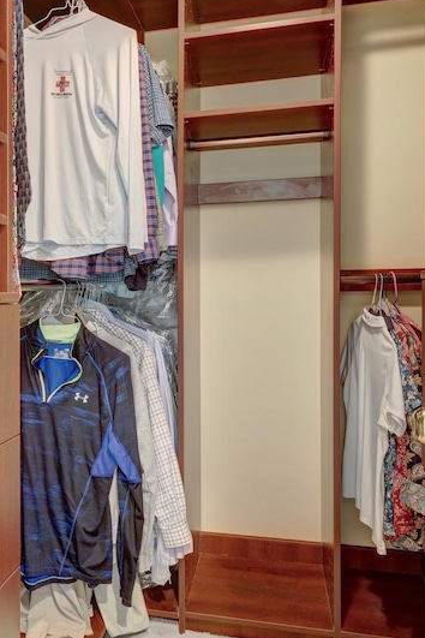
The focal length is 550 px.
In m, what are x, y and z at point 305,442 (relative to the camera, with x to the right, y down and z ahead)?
(0.40, 0.54, 2.53)

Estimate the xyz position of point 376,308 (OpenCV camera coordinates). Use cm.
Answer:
(62, -5, 222)

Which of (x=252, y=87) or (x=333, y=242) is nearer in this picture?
(x=333, y=242)

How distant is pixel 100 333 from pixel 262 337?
0.84 meters

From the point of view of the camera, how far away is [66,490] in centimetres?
177

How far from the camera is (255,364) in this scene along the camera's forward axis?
2.54m

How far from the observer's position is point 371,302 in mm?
2412

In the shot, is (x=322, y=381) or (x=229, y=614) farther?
(x=322, y=381)

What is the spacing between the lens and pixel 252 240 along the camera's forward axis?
2502 millimetres

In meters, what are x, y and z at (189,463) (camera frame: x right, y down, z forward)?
(-0.10, 0.56, 2.21)

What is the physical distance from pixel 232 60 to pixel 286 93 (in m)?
0.34

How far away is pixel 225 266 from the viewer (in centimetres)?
253

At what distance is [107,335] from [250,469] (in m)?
1.01

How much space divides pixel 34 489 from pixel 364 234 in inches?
65.4

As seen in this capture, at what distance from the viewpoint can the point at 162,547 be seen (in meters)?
1.88

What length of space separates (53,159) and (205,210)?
91cm

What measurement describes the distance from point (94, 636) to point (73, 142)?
1.71 m

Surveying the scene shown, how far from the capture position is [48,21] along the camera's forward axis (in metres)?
1.86

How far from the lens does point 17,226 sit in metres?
1.24

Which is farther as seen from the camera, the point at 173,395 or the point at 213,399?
the point at 213,399

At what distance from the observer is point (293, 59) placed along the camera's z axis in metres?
2.20
